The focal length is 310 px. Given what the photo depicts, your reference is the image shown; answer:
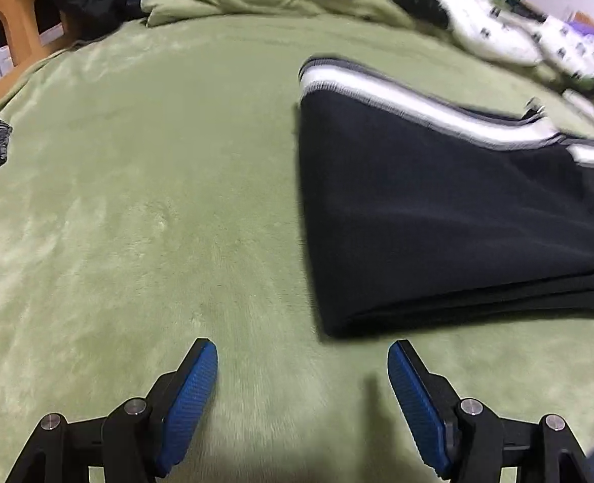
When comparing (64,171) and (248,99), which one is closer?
(64,171)

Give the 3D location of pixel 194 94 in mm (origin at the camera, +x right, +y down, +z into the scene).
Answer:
(-112, -163, 305)

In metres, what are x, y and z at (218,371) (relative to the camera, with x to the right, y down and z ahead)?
(-0.036, 0.059, 0.132)

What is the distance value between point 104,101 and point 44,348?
319mm

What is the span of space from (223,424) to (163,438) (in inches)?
2.51

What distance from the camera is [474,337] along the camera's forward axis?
150 mm

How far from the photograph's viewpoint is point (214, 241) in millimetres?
179

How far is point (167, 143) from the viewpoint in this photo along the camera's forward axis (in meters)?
0.243

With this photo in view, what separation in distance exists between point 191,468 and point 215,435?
2.0 cm

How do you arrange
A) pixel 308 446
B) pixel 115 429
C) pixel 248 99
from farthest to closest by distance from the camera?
pixel 248 99, pixel 308 446, pixel 115 429

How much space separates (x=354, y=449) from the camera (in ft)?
0.372

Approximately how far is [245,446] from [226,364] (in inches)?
1.55

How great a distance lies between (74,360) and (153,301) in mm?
57

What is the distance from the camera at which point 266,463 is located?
0.108 m

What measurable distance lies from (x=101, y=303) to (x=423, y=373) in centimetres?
16.2

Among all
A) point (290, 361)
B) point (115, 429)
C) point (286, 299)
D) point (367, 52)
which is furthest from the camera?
point (367, 52)

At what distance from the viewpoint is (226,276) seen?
0.165 m

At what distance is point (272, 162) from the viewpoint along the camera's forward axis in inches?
9.05

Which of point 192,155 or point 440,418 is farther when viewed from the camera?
point 192,155

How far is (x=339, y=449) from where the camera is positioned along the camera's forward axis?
113 mm

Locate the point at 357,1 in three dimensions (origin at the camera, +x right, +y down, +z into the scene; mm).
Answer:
(140, -579, 577)

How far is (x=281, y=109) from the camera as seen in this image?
0.284 meters

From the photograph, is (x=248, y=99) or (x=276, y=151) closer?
(x=276, y=151)
